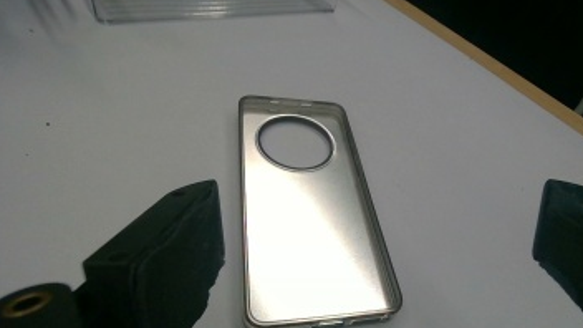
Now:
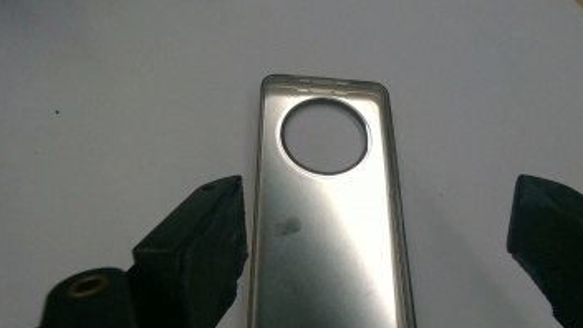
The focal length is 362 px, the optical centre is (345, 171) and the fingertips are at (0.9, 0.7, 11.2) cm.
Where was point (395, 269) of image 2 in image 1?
[370, 237]
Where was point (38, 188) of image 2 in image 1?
[28, 183]
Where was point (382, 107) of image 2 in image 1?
[341, 123]
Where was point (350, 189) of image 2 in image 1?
[322, 180]
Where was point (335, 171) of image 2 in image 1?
[308, 167]
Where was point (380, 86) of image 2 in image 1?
[337, 106]
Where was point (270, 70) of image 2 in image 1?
[244, 94]
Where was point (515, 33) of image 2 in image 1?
[437, 79]
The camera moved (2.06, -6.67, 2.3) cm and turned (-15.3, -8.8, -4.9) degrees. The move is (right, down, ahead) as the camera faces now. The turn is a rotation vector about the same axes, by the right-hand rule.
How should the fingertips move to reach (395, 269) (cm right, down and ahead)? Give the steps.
Same point in image 1: (370, 237)
Lens distortion: small
Corrected for the turn = (370, 237) rotated by (15.3, 8.8, 4.9) degrees = (425, 144)
Shift in y = 144 - 269 = -125 px
Pixels from centre = 144 - 171 = -27 px
Depth = (focal length × move down - pixels from centre × move ahead) / shift = (362 × (-6.67) - (-27) × 2.3) / (-125) = (-2414.54 - (-62.1)) / (-125) = -2352.44 / (-125) = 18.8 cm
Right of the camera = (x - centre x) × depth / focal length = (395 - 345) × 18.8 / 362 = 2.6 cm
Down from the camera = (y - centre y) × depth / focal length = (269 - 171) × 18.8 / 362 = 5.1 cm
From the fingertips = (right, down, depth) - fingertips = (2.6, 5.1, 18.8) - (0.9, 0.7, 11.2) = (1.7, 4.4, 7.6) cm
If I closed now, would that point be between the fingertips? no
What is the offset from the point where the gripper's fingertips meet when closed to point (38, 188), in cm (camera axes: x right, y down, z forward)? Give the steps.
Same point in image 1: (28, 183)
Lens distortion: small
Corrected for the turn = (28, 183) rotated by (15.3, 8.8, 4.9) degrees = (111, 66)
Shift in y = 66 - 188 = -122 px
Pixels from centre = 66 - 171 = -105 px
Depth = (focal length × move down - pixels from centre × move ahead) / shift = (362 × (-6.67) - (-105) × 2.3) / (-122) = (-2414.54 - (-241.5)) / (-122) = -2173.04 / (-122) = 17.8 cm
Right of the camera ≈ -15.3 cm
Down from the camera ≈ 0.8 cm
From the fingertips = (right, down, depth) - fingertips = (-15.3, 0.8, 17.8) - (0.9, 0.7, 11.2) = (-16.2, 0.1, 6.6) cm
If I closed now, would that point be between the fingertips? no
